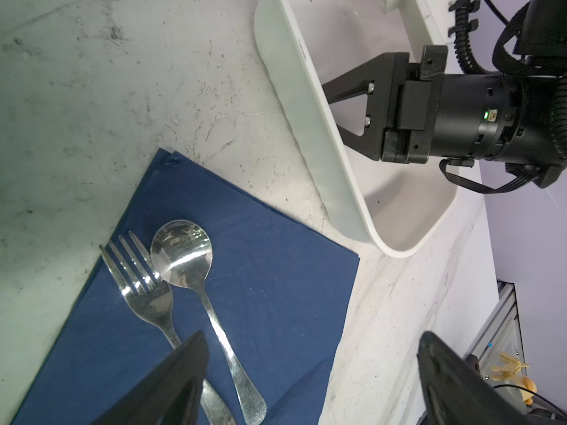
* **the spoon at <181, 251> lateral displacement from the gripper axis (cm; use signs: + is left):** 8.4
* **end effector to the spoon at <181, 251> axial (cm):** 6.6
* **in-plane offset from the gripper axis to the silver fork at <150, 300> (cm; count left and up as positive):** (10.4, -3.0)
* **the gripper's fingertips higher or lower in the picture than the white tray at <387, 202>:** lower
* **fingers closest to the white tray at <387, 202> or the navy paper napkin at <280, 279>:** navy paper napkin
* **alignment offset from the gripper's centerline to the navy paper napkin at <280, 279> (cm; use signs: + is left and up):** (2.8, -5.6)
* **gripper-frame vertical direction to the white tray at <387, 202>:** down
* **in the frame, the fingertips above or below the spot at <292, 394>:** above
